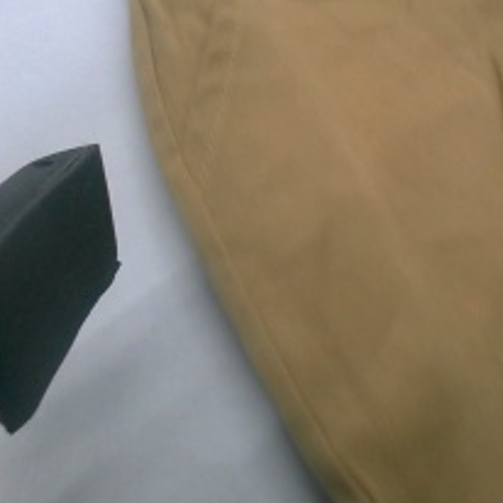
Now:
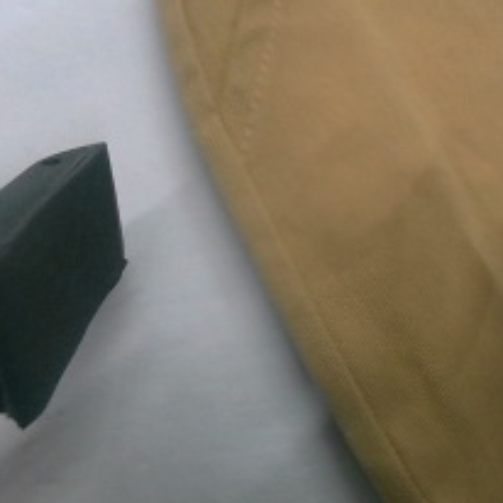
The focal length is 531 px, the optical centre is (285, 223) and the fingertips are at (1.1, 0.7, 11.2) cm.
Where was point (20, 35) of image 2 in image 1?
[26, 96]
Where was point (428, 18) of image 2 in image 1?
[370, 71]
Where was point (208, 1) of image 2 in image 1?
[174, 62]
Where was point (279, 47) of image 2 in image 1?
[231, 100]
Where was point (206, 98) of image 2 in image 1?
[171, 142]
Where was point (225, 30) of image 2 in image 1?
[187, 85]
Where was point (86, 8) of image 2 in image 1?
[80, 72]
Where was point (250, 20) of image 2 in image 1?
[207, 78]
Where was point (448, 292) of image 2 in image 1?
[368, 298]
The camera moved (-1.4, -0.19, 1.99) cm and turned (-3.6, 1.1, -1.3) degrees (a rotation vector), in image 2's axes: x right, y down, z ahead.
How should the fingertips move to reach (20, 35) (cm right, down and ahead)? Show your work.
Same point in image 1: (26, 96)
Lens distortion: small
Without the rotation = (26, 96) rotated by (3.6, -1.1, 1.3) degrees = (12, 53)
Parallax in y = 53 - 35 = 18 px
Pixels from centre = 53 - 223 = -170 px
Depth = (focal length × move down - pixels from centre × move ahead) / parallax = (531 × (-0.19) - (-170) × 1.99) / 18 = (-100.89 - (-338.3)) / 18 = 237.41 / 18 = 13.2 cm
Right of the camera = (x - centre x) × depth / focal length = (20 - 285) × 13.2 / 531 = -6.6 cm
Down from the camera = (y - centre y) × depth / focal length = (35 - 223) × 13.2 / 531 = -4.7 cm
From the fingertips = (right, down, depth) - fingertips = (-6.6, -4.7, 13.2) - (1.1, 0.7, 11.2) = (-7.7, -5.4, 2.0) cm
If I closed now, would that point be between the fingertips? no
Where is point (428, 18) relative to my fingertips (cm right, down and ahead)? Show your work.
Same point in image 1: (370, 71)
Lens distortion: small
Without the rotation = (370, 71) rotated by (3.6, -1.1, 1.3) degrees = (365, 37)
Parallax in x = 365 - 428 = -63 px
Pixels from centre = 365 - 285 = 80 px
Depth = (focal length × move right - pixels from centre × move ahead) / parallax = (531 × (-1.4) - 80 × 1.99) / (-63) = (-743.4 - 159.2) / (-63) = -902.6 / (-63) = 14.3 cm
Right of the camera = (x - centre x) × depth / focal length = (428 - 285) × 14.3 / 531 = 3.9 cm
Down from the camera = (y - centre y) × depth / focal length = (18 - 223) × 14.3 / 531 = -5.5 cm
From the fingertips = (right, down, depth) - fingertips = (3.9, -5.5, 14.3) - (1.1, 0.7, 11.2) = (2.8, -6.2, 3.1) cm
If I closed now, would that point be between the fingertips? no
